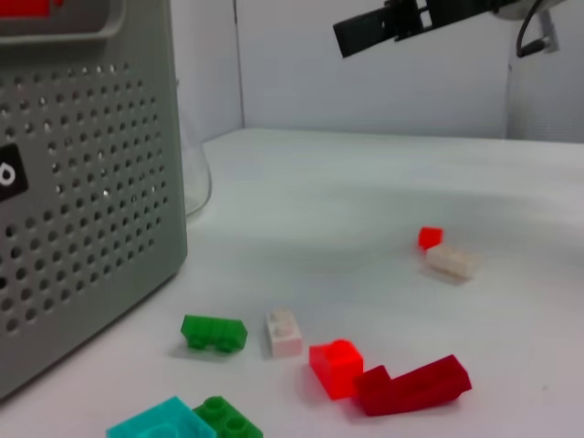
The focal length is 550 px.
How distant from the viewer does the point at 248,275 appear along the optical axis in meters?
0.38

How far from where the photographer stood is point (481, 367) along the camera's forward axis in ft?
0.89

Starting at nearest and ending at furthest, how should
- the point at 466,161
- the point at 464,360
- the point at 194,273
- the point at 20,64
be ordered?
the point at 20,64 < the point at 464,360 < the point at 194,273 < the point at 466,161

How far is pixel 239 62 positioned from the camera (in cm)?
86.3

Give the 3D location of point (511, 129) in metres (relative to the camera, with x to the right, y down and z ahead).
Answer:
(0.303, -0.126, 0.756)

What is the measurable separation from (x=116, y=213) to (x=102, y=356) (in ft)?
0.25

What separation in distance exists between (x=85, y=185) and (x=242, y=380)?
123 millimetres

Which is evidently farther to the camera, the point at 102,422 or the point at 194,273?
the point at 194,273

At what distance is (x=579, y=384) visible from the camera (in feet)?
0.83

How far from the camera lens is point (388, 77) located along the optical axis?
79.0cm

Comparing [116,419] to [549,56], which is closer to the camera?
[116,419]

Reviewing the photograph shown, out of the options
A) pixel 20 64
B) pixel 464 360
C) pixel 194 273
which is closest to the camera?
pixel 20 64

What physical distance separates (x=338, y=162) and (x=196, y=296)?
34.3cm

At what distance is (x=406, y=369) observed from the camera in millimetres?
271

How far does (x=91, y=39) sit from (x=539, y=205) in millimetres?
385

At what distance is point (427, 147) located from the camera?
707 mm

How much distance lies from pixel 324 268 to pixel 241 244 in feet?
0.26

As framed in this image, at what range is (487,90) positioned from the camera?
750 millimetres

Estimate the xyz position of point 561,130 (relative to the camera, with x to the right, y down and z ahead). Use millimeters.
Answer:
(362, -121, 739)

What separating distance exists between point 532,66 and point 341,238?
45.4 cm

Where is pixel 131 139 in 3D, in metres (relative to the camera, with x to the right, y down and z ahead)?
(-0.085, -0.046, 0.307)

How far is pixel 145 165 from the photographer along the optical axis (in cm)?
32.1

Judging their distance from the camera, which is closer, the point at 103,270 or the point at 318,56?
the point at 103,270
